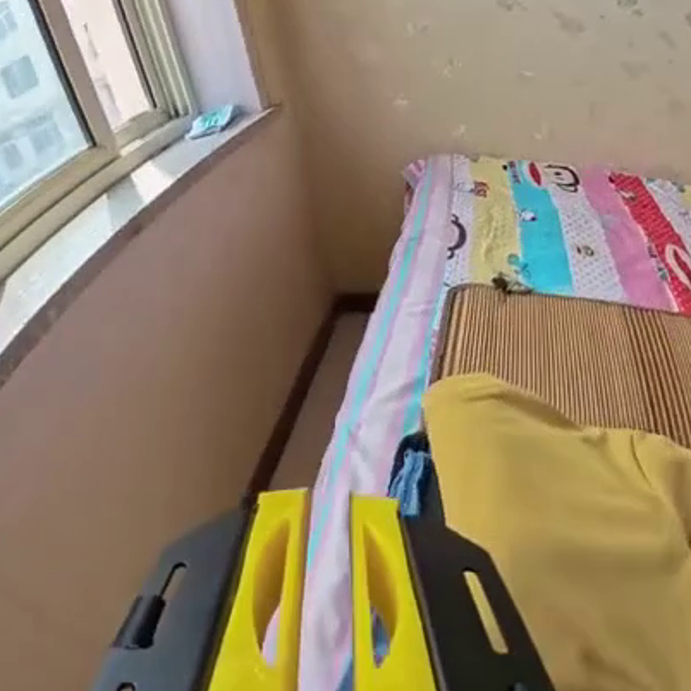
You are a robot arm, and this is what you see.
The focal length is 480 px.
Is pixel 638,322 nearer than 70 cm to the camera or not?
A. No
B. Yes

A

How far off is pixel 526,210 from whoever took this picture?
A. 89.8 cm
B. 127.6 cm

B

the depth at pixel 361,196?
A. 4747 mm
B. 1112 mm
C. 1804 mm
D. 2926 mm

C

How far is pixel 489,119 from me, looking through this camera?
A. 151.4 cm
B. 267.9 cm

A

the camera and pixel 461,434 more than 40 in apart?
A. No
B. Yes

A

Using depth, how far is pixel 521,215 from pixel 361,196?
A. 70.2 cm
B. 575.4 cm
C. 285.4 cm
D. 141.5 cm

A

